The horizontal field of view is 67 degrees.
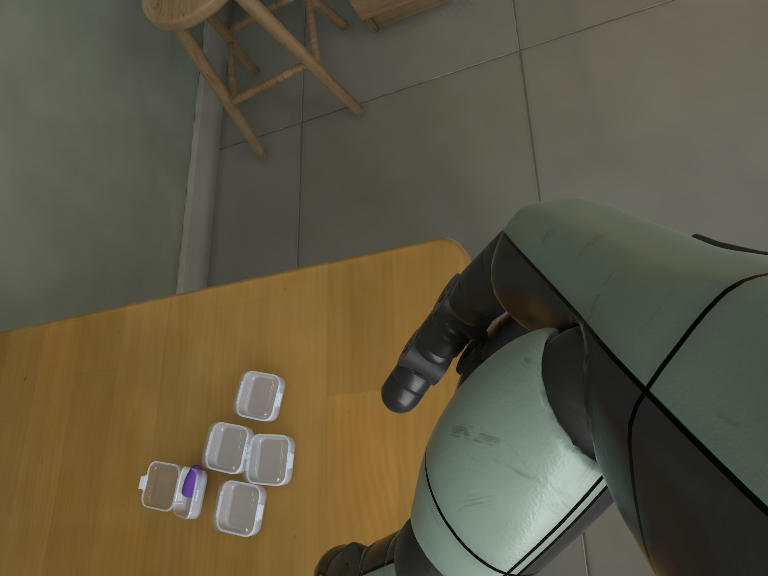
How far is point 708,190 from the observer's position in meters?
1.079

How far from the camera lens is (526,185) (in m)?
1.242

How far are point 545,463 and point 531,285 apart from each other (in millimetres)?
36

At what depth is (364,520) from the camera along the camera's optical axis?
1.269 feet

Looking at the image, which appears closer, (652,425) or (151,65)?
(652,425)

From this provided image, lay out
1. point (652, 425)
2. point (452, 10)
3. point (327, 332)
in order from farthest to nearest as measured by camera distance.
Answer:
point (452, 10)
point (327, 332)
point (652, 425)

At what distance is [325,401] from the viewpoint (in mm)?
428

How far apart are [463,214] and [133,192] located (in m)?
0.789

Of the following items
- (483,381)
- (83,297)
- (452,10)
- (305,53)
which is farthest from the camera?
(452,10)

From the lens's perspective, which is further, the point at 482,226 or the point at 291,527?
the point at 482,226

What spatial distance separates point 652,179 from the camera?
44.48 inches

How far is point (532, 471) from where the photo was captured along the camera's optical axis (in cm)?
8.6

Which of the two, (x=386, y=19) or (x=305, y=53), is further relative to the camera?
(x=386, y=19)

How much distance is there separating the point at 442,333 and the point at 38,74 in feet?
4.414

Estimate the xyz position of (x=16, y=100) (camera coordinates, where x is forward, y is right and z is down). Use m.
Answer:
(1.151, -0.732, -0.374)

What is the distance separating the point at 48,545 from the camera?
19.75 inches

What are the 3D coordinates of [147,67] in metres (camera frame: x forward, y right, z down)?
(1.504, -0.616, -0.574)

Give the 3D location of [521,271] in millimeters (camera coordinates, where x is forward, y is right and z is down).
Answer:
(115, 27, -3)

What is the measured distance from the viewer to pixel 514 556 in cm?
9.3

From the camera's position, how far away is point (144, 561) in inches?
17.84

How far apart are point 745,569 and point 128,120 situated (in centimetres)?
157.2

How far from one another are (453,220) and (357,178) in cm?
29.8

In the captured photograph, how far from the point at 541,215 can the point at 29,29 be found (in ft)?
4.691
